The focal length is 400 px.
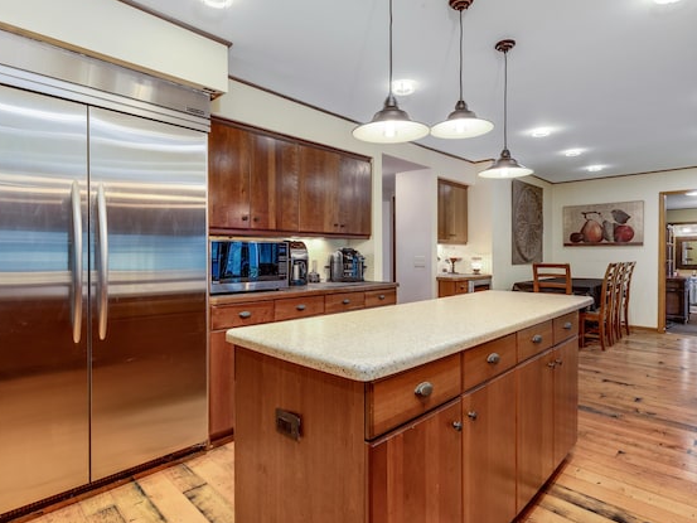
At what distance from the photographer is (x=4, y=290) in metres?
1.71

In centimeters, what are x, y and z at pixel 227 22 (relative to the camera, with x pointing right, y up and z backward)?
(-67, 133, -222)

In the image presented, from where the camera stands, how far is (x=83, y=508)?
1.89m

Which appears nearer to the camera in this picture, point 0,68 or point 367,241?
point 0,68

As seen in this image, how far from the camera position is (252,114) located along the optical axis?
118 inches

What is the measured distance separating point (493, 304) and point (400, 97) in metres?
1.92

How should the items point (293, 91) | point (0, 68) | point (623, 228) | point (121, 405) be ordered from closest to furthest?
point (0, 68)
point (121, 405)
point (293, 91)
point (623, 228)

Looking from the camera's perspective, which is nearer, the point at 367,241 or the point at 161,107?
the point at 161,107

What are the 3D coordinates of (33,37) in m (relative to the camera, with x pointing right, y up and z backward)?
(-1.40, 1.00, -1.77)

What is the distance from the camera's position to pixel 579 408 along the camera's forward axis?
315 cm

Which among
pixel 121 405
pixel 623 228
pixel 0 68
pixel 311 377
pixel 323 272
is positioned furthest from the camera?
pixel 623 228

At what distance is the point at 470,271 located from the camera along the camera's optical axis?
563 centimetres

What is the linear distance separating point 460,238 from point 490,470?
4288mm

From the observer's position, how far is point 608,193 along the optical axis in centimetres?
656

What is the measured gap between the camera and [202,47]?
7.59 feet

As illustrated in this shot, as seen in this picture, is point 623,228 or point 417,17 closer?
point 417,17

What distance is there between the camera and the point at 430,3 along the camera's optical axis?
6.67 ft

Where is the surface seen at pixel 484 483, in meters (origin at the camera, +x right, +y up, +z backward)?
(0.49, -0.80, -1.47)

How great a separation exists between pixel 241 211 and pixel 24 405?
164cm

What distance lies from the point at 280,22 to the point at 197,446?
8.20 feet

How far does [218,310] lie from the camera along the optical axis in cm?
246

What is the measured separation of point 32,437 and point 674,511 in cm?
298

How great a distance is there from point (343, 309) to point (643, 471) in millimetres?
2097
